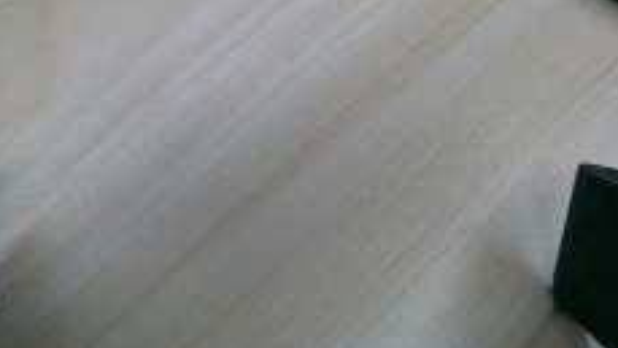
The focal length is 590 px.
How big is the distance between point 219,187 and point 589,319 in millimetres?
61

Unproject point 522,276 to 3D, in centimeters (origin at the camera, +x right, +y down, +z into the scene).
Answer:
(3.5, 1.7, 10.6)

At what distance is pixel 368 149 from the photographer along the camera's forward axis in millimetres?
112

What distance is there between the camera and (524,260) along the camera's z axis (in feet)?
0.354

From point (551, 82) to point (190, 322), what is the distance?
3.34 inches

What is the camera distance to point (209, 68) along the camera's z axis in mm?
114

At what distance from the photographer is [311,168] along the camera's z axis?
10.9 centimetres

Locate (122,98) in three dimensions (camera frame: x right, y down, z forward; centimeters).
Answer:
(-3.6, -1.5, 10.9)

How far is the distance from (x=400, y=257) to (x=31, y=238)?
6.4cm

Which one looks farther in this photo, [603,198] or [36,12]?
[36,12]

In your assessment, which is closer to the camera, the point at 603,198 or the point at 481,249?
the point at 603,198

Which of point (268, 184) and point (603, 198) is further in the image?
point (268, 184)

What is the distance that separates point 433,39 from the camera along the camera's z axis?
125 mm

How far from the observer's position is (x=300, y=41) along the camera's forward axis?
0.120m

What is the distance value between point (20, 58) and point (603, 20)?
0.122 m

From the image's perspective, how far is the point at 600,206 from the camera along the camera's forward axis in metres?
0.085

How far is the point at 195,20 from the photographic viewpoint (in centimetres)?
11.8

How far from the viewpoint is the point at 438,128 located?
0.116 m

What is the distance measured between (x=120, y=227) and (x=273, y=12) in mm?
55

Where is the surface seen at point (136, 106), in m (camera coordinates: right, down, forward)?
(-0.033, -0.013, 0.108)

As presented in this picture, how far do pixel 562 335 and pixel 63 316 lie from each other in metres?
0.081
